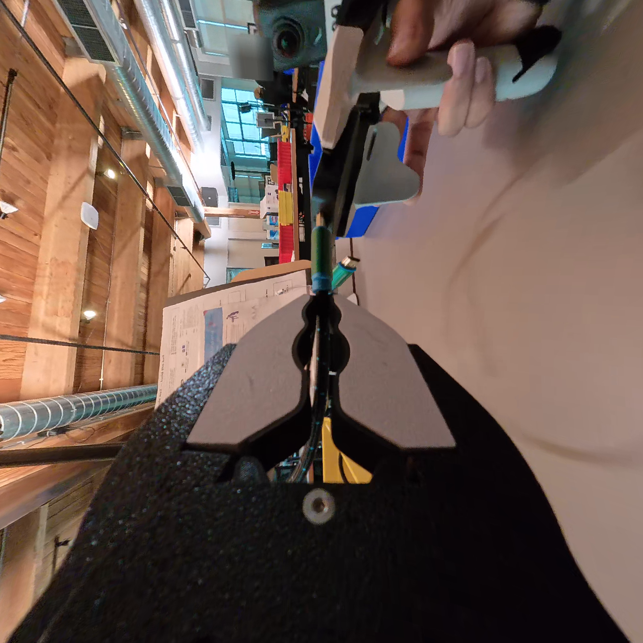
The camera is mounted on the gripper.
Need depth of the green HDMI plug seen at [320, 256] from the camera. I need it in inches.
5.0 in
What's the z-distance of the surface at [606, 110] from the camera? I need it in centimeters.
14.3 cm
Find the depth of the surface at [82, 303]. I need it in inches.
141.0 in
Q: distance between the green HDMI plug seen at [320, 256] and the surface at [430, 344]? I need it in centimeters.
23.3 cm
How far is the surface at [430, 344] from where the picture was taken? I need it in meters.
0.313 m
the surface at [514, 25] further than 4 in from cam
yes
